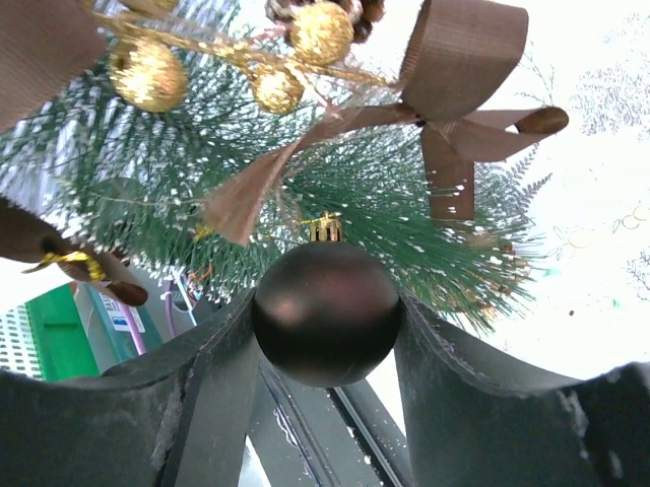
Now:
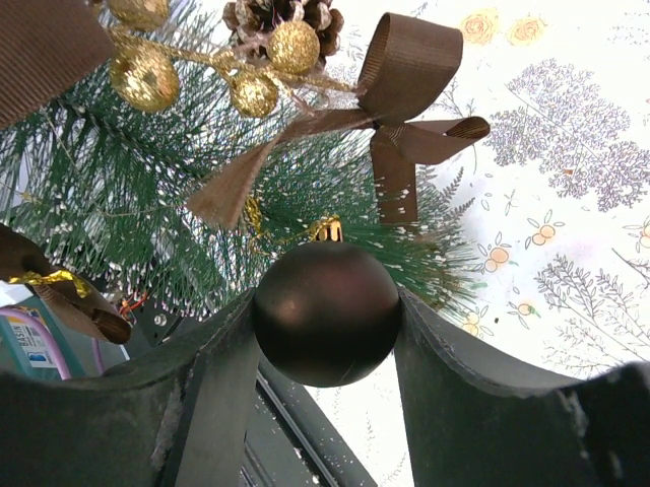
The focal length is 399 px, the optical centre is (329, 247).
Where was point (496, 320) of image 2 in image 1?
[571, 312]
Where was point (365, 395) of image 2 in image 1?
hidden
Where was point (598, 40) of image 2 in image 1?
out of view
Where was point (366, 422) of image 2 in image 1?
hidden
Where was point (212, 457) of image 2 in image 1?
on the gripper
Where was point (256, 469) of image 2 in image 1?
[310, 442]
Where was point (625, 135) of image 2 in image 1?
out of view
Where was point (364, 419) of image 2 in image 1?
hidden
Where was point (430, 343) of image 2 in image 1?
on the gripper
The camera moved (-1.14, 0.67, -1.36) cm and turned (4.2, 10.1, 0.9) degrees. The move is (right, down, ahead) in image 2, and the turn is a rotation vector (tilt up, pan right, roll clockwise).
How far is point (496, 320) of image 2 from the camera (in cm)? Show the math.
In image 1: (571, 312)
Lens distortion: small
With the camera's turn undone = (571, 312) rotated by (-4.2, -10.1, -0.9) degrees = (487, 333)
Parallax in y = 333 - 320 = 13 px
Pixels from centre = 333 - 247 = 86 px
Depth = (focal length * move down - pixels from centre * move ahead) / parallax = (399 * 0.67 - 86 * (-1.36)) / 13 = (267.33 - (-116.96)) / 13 = 384.29 / 13 = 29.6 cm
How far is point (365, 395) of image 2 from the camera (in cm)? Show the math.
In image 1: hidden, so can't triangulate
Depth: about 33.0 cm
